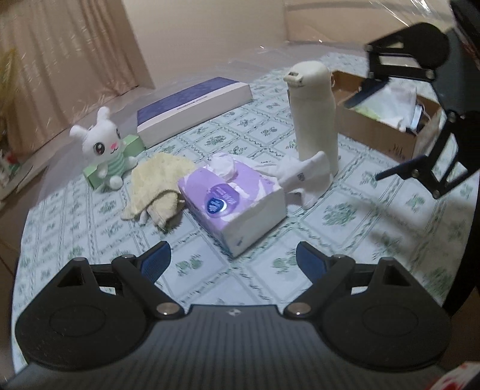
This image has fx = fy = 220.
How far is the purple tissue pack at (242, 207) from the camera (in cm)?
28.6
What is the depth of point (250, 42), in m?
1.411
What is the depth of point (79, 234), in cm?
38.9
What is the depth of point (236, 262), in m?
0.276
